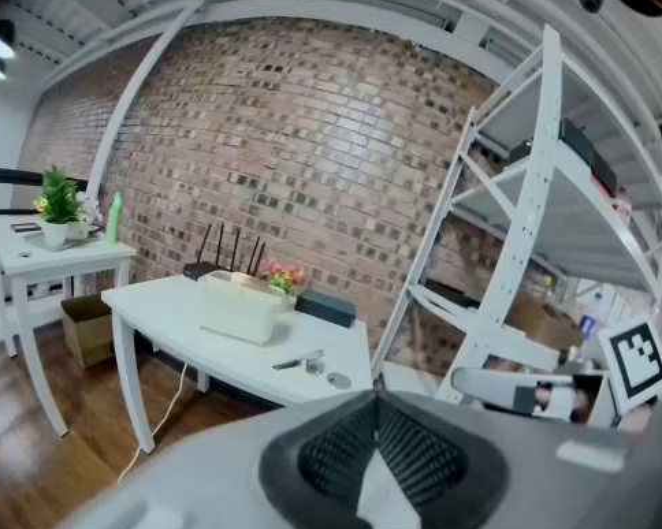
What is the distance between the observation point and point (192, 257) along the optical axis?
3.373ft

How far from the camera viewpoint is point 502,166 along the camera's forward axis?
2.657 feet

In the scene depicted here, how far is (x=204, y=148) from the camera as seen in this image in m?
0.984

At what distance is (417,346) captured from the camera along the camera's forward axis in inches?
36.05

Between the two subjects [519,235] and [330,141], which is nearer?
[519,235]

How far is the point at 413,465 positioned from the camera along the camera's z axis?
0.062m

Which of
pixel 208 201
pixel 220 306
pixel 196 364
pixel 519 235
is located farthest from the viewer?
pixel 208 201

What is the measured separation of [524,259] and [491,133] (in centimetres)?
83.7

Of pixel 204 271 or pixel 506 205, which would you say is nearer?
pixel 506 205

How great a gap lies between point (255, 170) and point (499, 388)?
113.2cm

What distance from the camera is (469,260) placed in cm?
86.1

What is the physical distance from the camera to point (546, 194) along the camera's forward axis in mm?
268

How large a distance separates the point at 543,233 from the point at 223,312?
1078 millimetres

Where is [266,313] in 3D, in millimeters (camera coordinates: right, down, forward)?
(-156, 114, 479)

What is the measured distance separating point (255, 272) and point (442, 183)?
93.0 cm

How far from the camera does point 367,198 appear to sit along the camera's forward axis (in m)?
0.913

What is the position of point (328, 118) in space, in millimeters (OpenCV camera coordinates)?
(-28, -703, 908)

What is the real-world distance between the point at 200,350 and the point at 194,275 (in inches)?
17.54

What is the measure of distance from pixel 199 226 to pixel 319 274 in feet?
2.235

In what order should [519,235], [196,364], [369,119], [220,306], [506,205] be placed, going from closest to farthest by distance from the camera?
[519,235], [506,205], [196,364], [220,306], [369,119]

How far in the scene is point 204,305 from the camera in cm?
46.6

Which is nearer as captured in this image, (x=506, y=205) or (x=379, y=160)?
(x=506, y=205)

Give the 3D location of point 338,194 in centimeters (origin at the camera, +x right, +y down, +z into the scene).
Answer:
(2.9, -31.7, 92.7)
